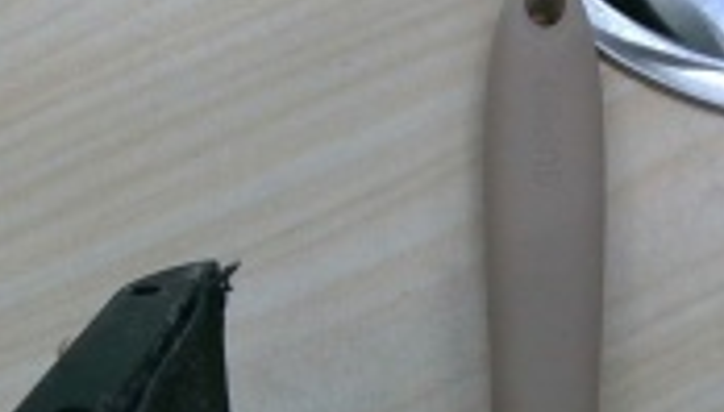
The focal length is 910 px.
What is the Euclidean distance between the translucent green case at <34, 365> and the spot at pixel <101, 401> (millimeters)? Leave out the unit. not in frame
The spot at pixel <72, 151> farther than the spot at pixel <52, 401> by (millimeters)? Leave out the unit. 125
